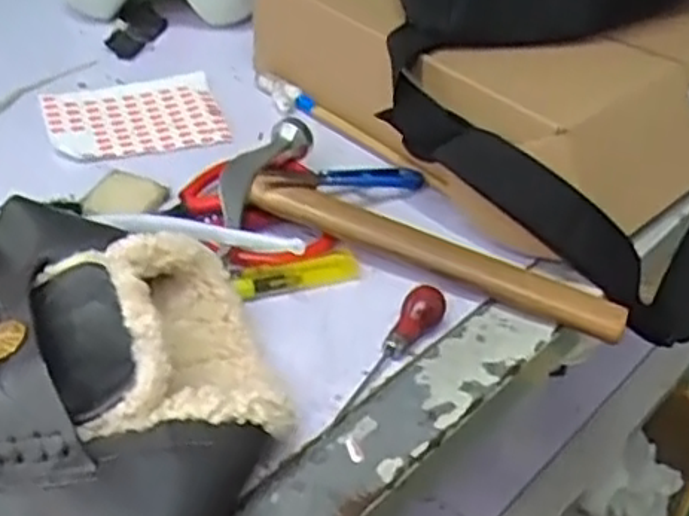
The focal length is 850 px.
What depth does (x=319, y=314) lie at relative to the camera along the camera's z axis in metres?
0.461

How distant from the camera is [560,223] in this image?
50.3cm

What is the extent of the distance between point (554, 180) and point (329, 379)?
17.2 cm

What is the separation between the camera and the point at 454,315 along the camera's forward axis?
1.571ft

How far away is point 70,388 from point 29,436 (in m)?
0.031

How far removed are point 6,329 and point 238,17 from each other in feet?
1.272

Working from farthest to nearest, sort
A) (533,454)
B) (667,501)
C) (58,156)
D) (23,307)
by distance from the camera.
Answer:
1. (667,501)
2. (533,454)
3. (58,156)
4. (23,307)

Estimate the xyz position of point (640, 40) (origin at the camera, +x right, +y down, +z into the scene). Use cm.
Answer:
(19.2, -14.1, 55.7)

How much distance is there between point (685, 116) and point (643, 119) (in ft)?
0.096

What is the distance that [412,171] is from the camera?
0.562m

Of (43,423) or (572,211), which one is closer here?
(43,423)

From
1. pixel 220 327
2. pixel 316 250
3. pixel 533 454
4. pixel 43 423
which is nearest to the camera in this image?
pixel 43 423

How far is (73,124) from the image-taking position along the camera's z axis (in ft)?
1.880

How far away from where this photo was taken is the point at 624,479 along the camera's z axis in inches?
43.99

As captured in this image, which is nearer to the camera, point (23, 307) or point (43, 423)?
point (43, 423)

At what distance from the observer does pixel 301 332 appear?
44.7cm

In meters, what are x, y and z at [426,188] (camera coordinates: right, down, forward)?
(0.052, -0.045, 0.546)

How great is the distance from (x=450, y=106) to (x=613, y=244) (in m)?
0.127

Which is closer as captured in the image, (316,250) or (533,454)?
(316,250)

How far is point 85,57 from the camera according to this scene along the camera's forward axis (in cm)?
66.3

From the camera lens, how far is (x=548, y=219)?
1.654 feet

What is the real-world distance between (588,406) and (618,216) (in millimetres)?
329

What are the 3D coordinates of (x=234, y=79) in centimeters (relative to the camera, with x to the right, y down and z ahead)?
(-8.4, -13.5, 64.6)
